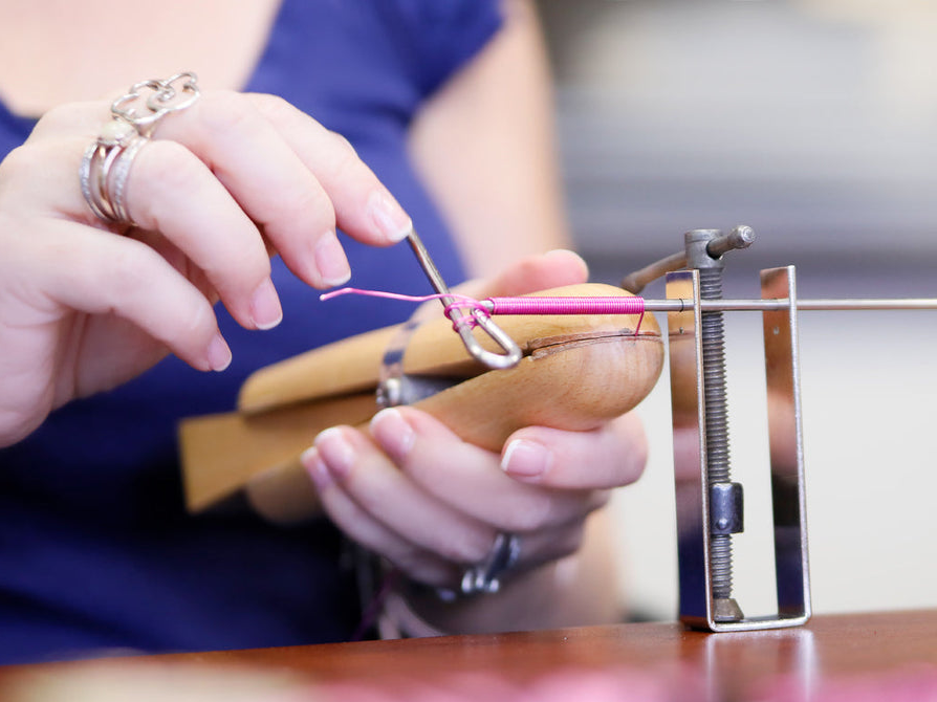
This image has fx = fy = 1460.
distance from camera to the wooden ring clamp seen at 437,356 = 39.9 cm.
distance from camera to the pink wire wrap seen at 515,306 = 34.9 cm.
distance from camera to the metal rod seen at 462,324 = 36.4 cm.
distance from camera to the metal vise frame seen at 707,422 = 37.4 cm.
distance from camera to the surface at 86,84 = 54.9 cm.
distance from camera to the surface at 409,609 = 47.1 cm.
